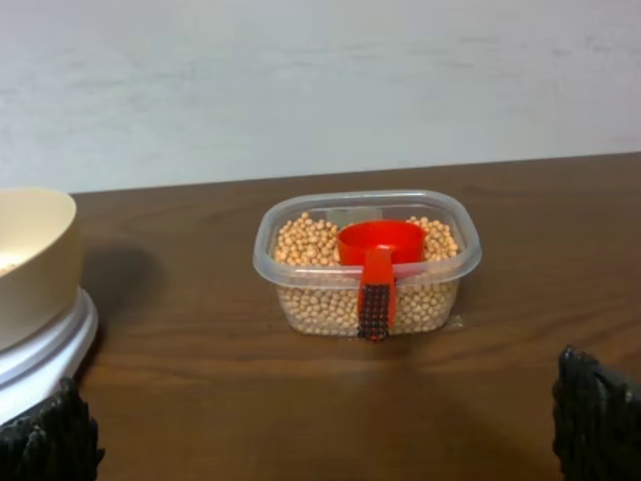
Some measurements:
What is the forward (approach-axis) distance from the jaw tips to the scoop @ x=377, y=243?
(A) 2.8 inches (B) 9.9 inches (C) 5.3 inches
(B) 9.9 inches
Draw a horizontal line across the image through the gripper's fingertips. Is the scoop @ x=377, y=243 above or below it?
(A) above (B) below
(A) above
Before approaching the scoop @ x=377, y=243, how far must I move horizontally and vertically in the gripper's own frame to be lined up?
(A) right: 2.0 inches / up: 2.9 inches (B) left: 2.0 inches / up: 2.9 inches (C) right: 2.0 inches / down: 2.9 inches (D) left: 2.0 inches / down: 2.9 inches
(C) right: 2.0 inches / down: 2.9 inches
